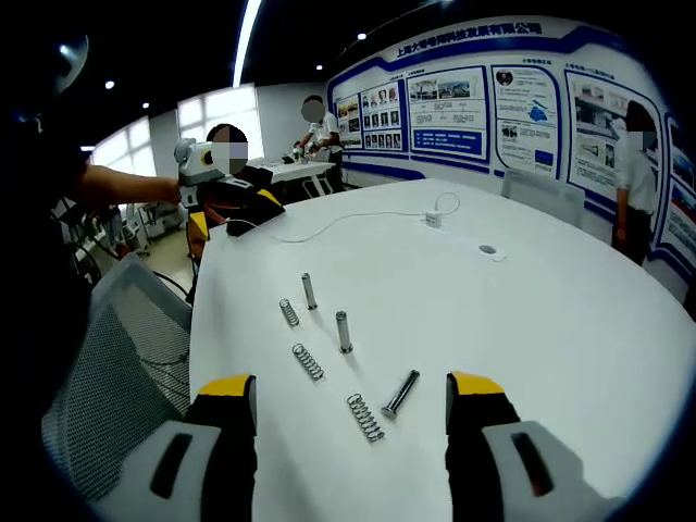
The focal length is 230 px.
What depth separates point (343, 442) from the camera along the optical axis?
0.17 meters

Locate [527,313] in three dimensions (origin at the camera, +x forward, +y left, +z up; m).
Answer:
(0.272, -0.271, -0.069)

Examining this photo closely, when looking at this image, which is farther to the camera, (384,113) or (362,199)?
(384,113)

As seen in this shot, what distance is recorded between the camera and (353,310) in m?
0.33

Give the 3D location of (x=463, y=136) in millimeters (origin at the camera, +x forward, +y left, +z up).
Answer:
(1908, -1176, 1392)

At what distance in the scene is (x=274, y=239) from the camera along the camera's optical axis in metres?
0.58

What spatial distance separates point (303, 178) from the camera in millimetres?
2401

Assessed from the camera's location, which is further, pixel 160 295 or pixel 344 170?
pixel 344 170

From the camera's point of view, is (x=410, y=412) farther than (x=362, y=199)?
No

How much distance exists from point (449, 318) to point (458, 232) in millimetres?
320

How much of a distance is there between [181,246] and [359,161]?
3399 millimetres

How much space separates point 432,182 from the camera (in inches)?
43.20

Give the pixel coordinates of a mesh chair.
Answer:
(121, 369)

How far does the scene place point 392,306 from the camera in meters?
0.33

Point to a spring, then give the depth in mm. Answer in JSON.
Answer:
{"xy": [364, 417], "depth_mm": 189}

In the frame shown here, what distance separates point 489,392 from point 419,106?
304.9cm

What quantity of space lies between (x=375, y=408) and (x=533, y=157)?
2.22m

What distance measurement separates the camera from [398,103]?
2460 mm

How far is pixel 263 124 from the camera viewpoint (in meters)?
3.65
